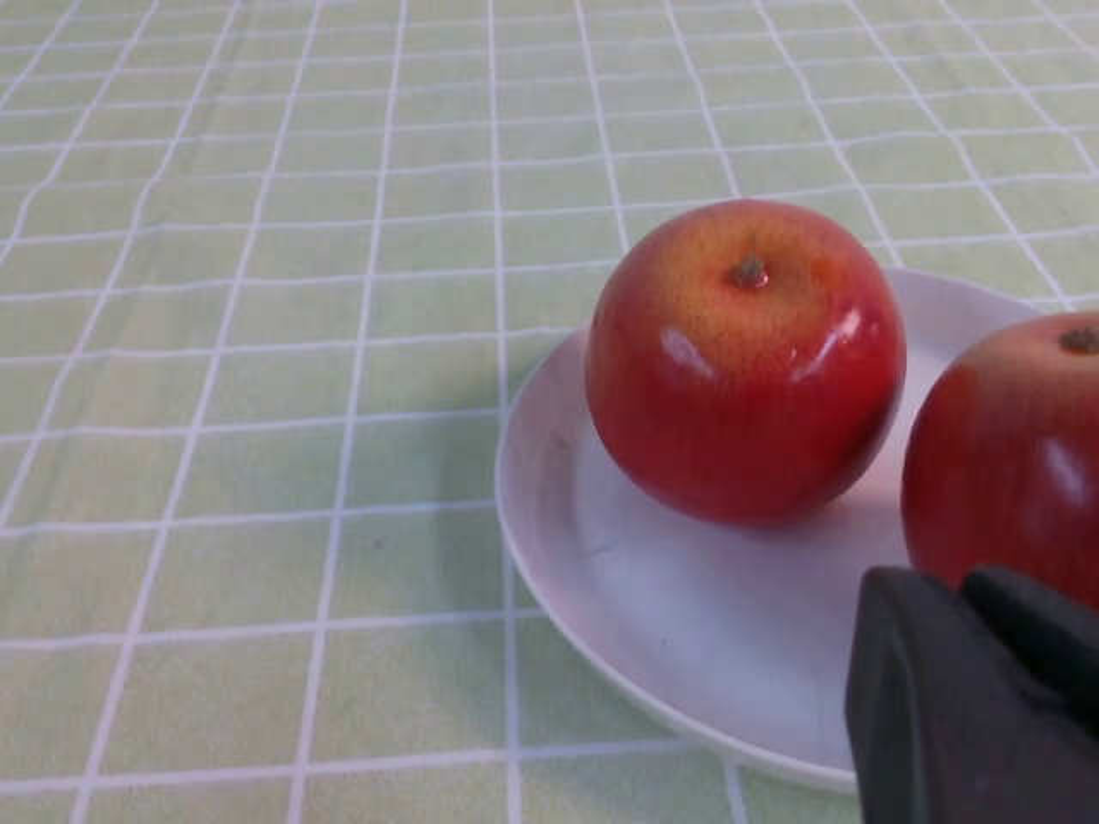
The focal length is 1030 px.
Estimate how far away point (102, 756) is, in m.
0.244
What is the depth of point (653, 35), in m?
0.543
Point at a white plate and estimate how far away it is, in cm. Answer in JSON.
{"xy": [723, 627], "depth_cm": 25.8}
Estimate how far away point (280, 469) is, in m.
0.312
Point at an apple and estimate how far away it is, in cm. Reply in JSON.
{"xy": [746, 356], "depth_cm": 23.2}
